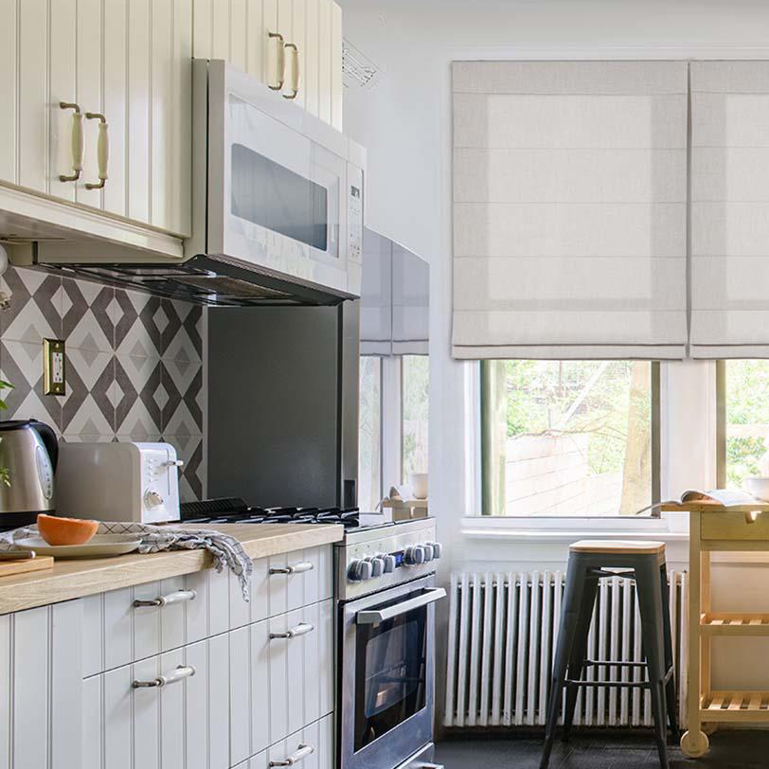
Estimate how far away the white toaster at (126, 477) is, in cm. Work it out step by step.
Edge pixels: (55, 479), (178, 484)
True span ≈ 24.6 cm
Span in the image = sqrt((178 - 55)^2 + (484 - 479)^2) = 123 px
Focal length ≈ 1200 px
Distance = focal length * true span / span in the image = 1200 * 24.6 / 123 = 240.0 cm
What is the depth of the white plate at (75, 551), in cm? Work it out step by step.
Edge pixels: (11, 548), (138, 548)
True span ≈ 19.5 cm
Span in the image = 138 - 11 = 127 px
Distance = focal length * true span / span in the image = 1200 * 19.5 / 127 = 184.3 cm
